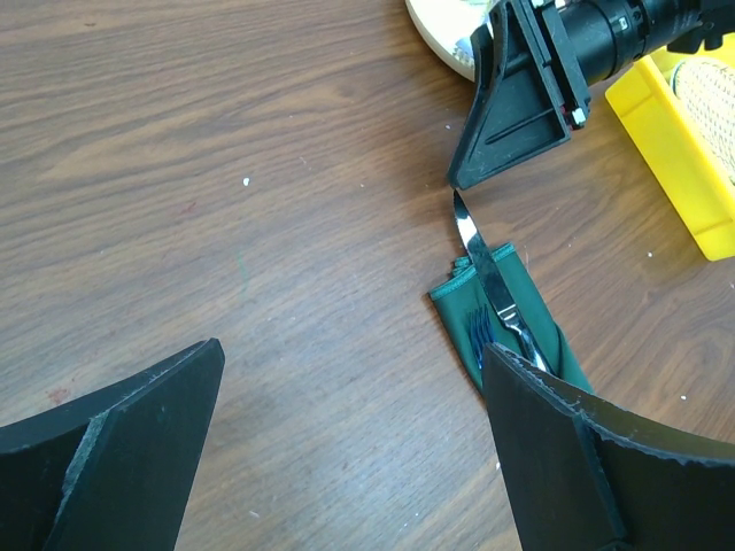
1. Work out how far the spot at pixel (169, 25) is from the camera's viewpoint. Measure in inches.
~13.1 in
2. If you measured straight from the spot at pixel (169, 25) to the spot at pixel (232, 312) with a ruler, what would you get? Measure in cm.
~22.6 cm
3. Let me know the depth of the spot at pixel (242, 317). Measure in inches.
~11.5 in
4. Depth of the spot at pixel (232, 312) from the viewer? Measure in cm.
~29.0 cm
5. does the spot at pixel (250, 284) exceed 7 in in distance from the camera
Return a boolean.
True
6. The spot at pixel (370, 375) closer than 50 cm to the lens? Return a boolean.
True
